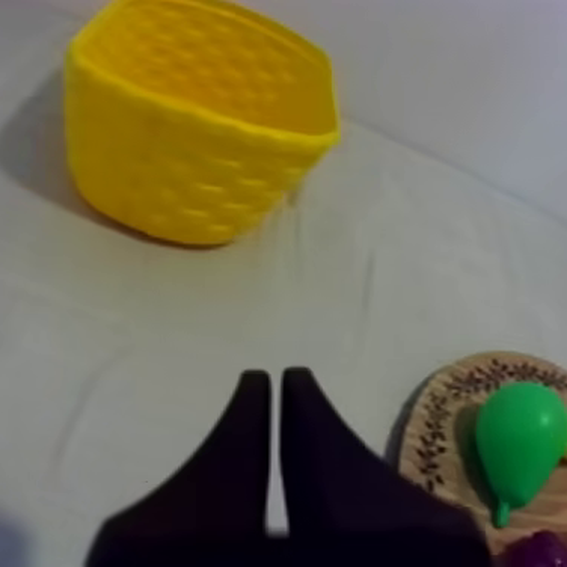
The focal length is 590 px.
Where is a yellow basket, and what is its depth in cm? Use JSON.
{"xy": [202, 115], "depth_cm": 33.3}
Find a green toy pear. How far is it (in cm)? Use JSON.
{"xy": [524, 422], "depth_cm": 35.4}
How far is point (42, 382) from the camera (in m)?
0.310
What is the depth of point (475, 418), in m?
0.405
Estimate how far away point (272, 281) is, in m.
0.443
